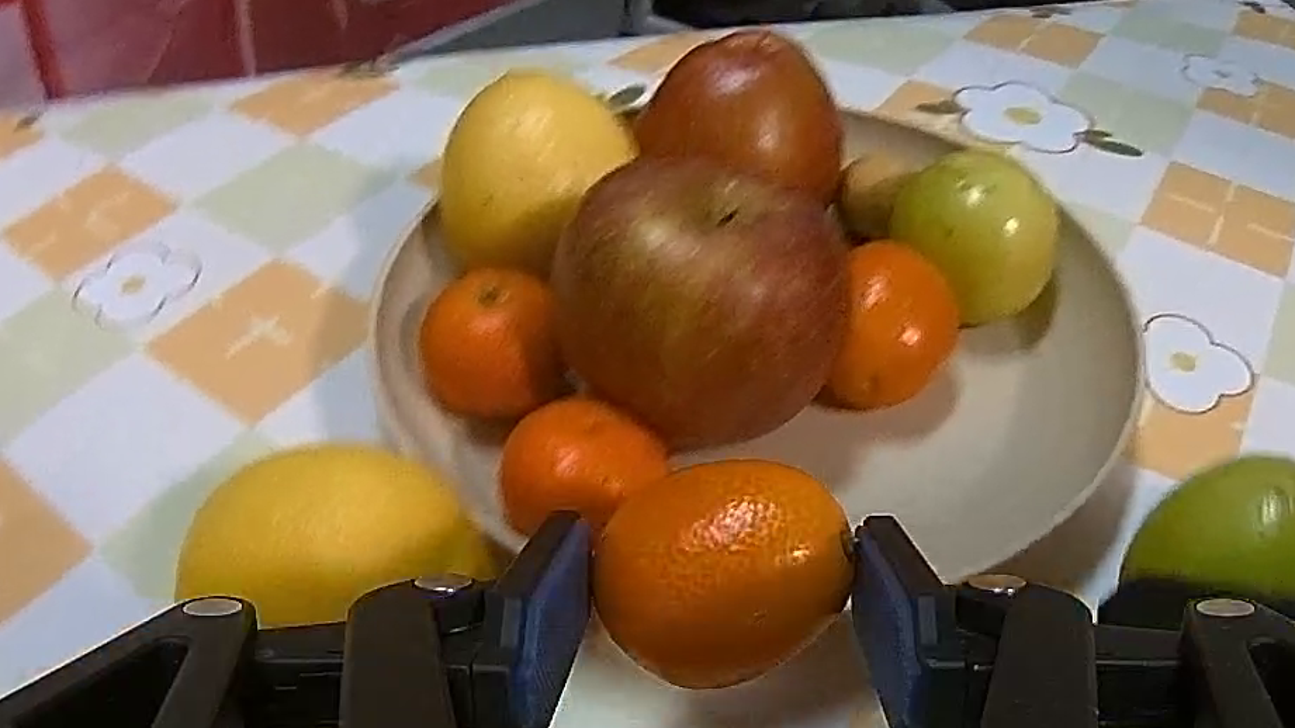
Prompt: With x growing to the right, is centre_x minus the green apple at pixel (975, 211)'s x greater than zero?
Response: No.

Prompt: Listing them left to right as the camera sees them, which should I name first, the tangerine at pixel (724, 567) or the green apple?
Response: The tangerine.

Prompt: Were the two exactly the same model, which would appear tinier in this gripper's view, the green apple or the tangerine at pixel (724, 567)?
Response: The green apple.

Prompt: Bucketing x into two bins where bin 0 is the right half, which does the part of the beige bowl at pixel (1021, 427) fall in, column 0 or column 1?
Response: Column 0.

